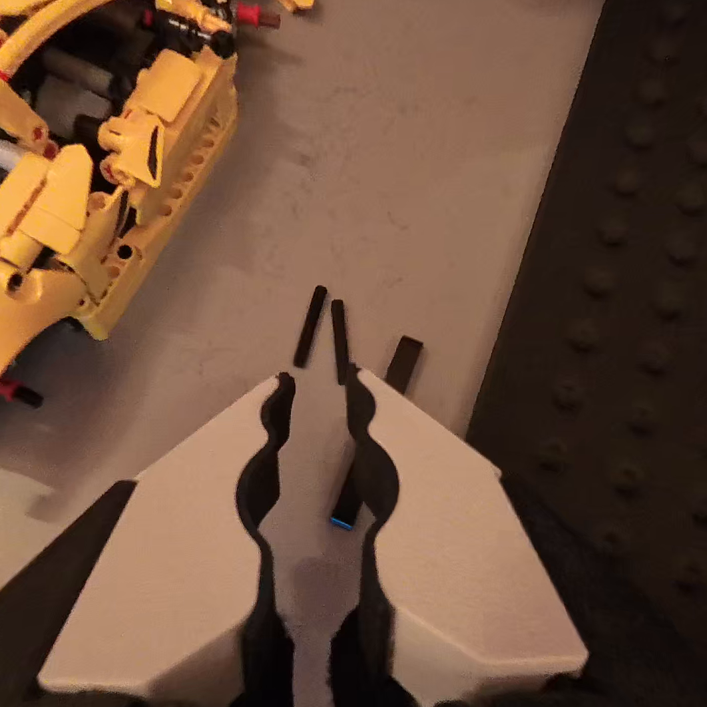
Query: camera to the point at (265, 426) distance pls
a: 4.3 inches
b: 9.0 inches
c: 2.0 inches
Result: a
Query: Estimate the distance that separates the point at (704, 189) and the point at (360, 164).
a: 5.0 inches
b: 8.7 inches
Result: a
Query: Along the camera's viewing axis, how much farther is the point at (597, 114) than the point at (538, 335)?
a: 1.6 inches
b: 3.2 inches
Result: a
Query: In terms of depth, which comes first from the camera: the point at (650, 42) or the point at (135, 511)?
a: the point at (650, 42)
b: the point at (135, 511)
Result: b
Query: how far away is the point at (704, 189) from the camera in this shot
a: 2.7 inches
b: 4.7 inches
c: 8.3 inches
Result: c
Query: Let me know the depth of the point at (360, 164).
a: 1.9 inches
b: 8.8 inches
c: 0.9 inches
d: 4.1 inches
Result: b
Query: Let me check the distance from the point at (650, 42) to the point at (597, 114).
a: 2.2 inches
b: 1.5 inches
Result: b
